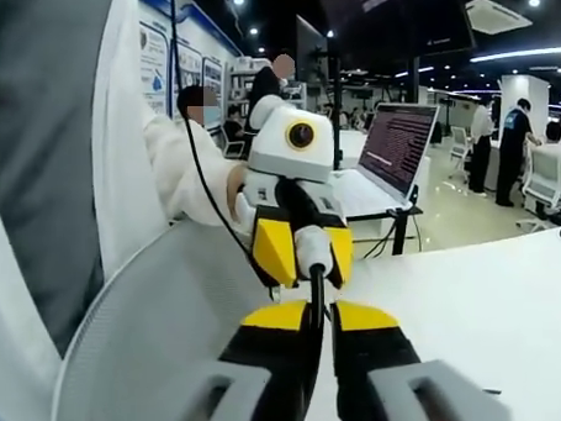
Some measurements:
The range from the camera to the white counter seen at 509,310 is 0.359 m.
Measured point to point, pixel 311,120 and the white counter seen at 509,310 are 0.559 m apart.
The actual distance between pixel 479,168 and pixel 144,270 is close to 4.232 m.
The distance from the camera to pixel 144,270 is 0.256 m.
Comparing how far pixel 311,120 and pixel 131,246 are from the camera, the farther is pixel 131,246.
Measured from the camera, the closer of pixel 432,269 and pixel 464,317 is pixel 464,317.
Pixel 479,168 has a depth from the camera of 3.043 m.
